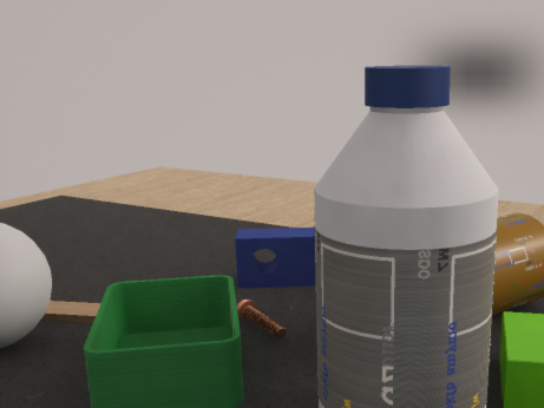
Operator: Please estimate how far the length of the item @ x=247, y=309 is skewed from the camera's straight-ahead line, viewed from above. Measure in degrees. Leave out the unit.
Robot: 28
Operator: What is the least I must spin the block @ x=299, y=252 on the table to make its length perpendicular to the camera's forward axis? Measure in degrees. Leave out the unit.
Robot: 1
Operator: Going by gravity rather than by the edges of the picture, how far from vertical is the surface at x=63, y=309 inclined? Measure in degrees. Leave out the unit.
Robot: 88
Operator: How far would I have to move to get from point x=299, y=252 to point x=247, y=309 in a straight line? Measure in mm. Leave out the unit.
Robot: 66
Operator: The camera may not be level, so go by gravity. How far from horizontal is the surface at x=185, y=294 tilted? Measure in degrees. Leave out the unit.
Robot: 90
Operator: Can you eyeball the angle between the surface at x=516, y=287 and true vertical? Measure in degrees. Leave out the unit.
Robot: 8
